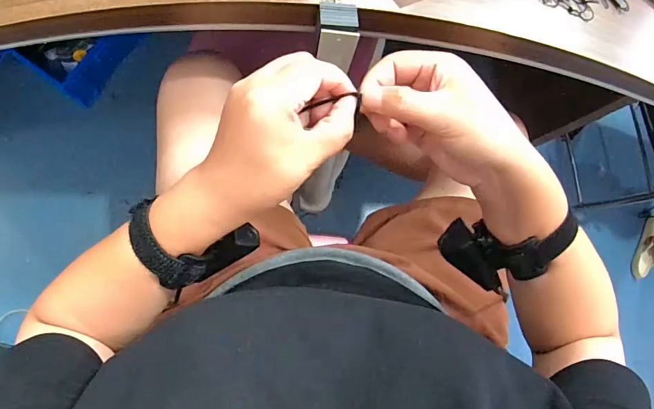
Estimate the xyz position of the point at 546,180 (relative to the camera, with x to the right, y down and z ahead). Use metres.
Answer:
(0.159, -0.019, 0.279)

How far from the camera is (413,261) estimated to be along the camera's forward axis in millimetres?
502

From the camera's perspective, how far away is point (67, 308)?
0.274 meters

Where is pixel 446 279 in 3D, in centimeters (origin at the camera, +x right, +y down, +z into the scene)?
(14.3, 8.4, 49.0)

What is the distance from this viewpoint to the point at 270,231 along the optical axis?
1.682ft

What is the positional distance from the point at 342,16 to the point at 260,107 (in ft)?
0.525

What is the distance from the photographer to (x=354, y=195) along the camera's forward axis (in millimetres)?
1093

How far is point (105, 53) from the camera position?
0.915 metres

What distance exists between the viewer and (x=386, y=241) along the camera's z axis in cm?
55.3

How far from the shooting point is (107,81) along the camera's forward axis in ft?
3.074

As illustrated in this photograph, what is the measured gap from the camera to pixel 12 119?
36.80 inches

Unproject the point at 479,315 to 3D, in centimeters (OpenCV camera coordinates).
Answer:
(18.6, 12.5, 47.8)

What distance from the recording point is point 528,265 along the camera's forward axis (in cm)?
30.0
